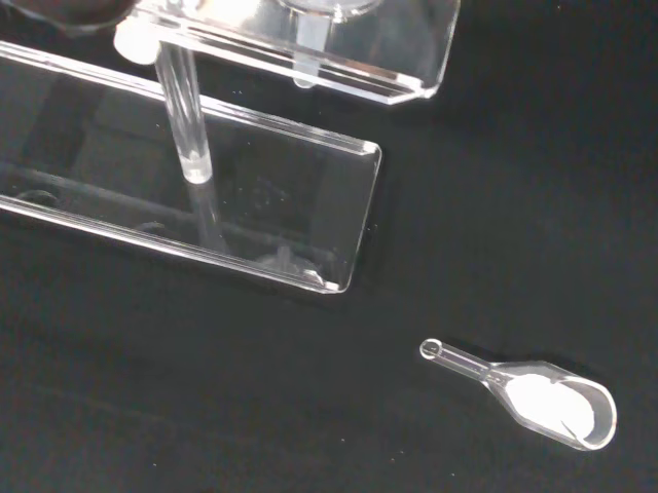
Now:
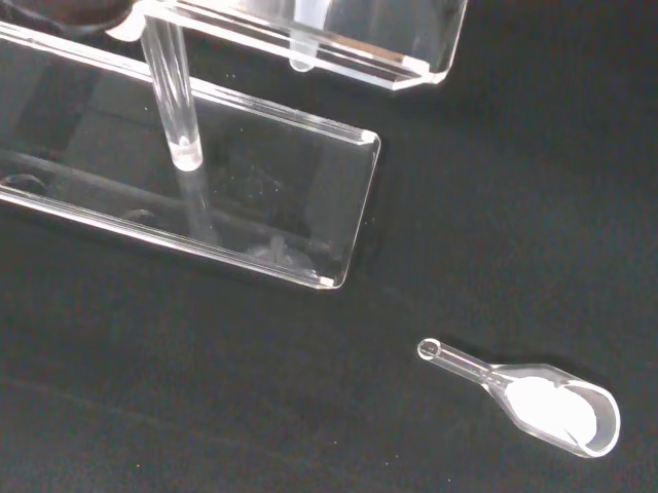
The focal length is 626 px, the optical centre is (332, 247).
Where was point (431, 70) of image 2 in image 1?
[422, 86]
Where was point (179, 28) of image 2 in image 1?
[190, 51]
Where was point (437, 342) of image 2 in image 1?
[439, 342]
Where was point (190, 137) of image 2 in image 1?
[200, 151]
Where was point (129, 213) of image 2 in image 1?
[142, 225]
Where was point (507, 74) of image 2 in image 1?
[502, 85]
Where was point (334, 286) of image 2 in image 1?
[339, 290]
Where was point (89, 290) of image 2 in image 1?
[107, 298]
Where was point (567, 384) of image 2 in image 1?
[564, 380]
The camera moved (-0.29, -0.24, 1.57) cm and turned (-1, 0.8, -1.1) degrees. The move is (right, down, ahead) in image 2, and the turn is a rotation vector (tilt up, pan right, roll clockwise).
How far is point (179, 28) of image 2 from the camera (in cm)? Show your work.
Match in image 1: (190, 51)
Lens distortion: small
Corrected for the turn = (190, 51) rotated by (1, -0.8, 1.1) degrees = (184, 35)
Parallax in y = 35 - 28 = 7 px, too small to triangulate
Depth ≈ 24.1 cm
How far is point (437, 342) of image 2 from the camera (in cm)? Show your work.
Match in image 1: (439, 342)
Lens distortion: small
Corrected for the turn = (439, 342) rotated by (1, -0.8, 1.1) degrees = (428, 333)
Parallax in x = 428 - 437 = -9 px, too small to triangulate
Depth ≈ 32.9 cm
